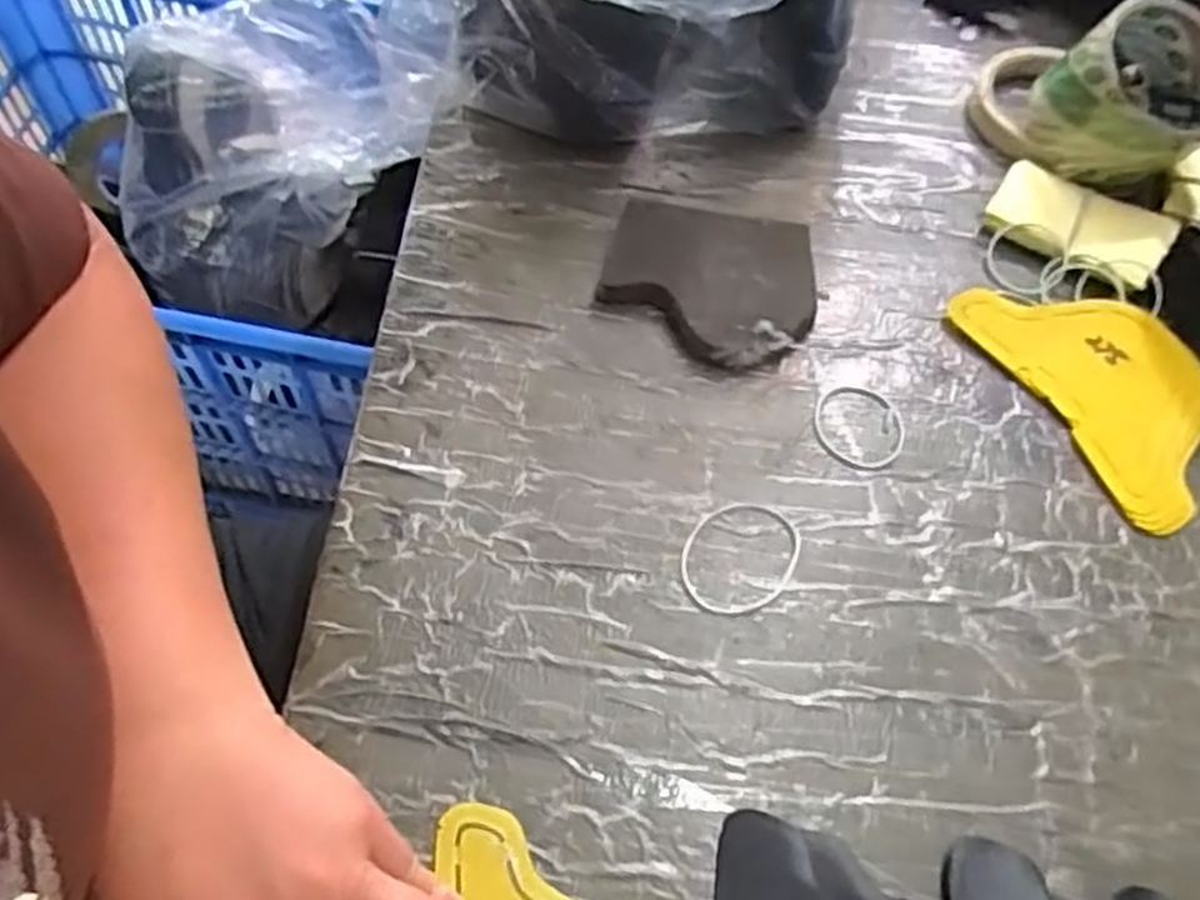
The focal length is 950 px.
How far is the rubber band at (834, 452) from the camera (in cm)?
47.2
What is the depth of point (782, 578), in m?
0.420
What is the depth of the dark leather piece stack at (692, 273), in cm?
49.5
